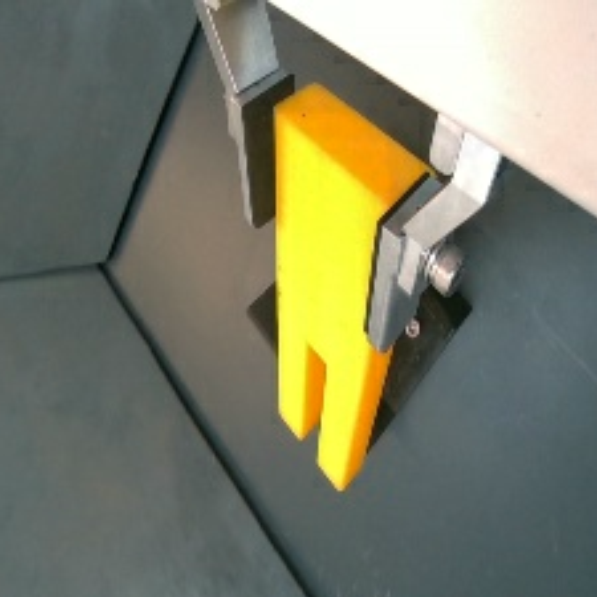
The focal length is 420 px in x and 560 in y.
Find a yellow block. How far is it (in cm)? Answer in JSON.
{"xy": [338, 173], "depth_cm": 12.4}
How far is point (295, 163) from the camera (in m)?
0.138
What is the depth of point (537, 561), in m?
0.274
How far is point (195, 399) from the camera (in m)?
0.403
